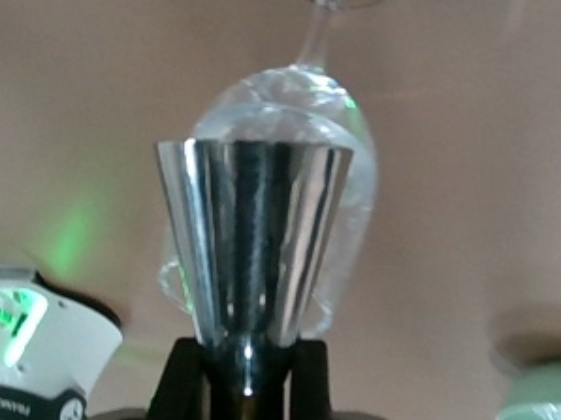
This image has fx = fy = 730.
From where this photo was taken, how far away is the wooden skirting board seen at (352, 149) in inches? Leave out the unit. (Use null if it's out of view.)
null
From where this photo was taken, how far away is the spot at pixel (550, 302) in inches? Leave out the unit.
24.2
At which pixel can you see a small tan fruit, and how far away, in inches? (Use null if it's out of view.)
null
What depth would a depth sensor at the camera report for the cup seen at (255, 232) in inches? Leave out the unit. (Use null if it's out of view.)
5.4
